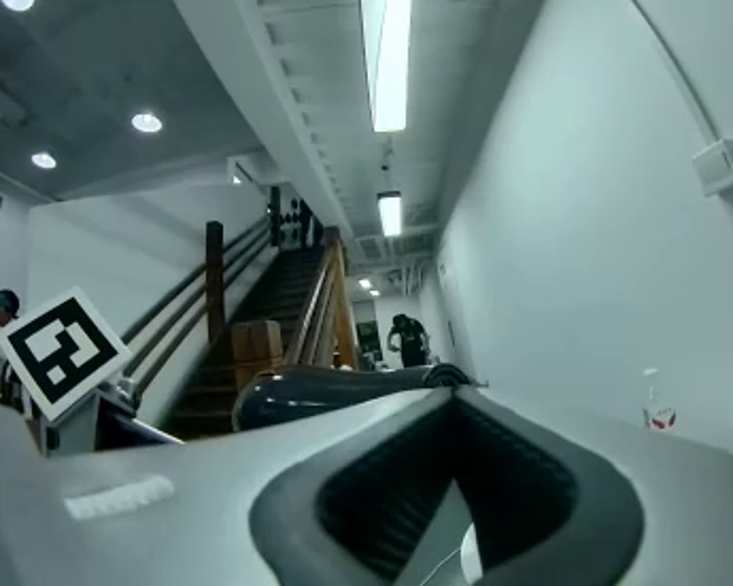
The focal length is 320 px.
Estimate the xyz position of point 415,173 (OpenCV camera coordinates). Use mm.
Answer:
(432, -1126, 2867)

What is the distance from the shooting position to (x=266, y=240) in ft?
16.62

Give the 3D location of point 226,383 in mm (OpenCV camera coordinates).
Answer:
(-1298, 843, 3038)

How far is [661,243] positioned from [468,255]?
6.655 ft

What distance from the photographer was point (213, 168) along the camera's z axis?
5.06m

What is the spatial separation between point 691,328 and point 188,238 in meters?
3.94

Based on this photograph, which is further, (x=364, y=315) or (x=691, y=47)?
(x=364, y=315)

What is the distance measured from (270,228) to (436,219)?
9.534 feet

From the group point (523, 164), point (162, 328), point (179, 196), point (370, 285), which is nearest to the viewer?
point (523, 164)

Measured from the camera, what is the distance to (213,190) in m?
4.03

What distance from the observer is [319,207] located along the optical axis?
3004 millimetres

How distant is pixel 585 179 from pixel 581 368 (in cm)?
73.4

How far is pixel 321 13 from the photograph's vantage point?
117.6 centimetres

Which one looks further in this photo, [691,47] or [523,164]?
[523,164]

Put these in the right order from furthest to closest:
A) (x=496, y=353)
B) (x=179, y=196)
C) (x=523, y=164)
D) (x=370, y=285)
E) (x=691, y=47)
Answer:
(x=370, y=285)
(x=179, y=196)
(x=496, y=353)
(x=523, y=164)
(x=691, y=47)

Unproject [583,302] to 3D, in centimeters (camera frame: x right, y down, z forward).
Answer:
(75.4, 6.2, 97.8)

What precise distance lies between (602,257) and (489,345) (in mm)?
1669

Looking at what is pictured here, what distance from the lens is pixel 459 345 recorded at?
12.080 feet

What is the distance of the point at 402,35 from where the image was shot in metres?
0.96

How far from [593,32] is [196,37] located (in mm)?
1434

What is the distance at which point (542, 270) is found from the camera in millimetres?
1258

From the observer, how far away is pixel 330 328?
3068 mm

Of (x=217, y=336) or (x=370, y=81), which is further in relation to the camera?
(x=217, y=336)
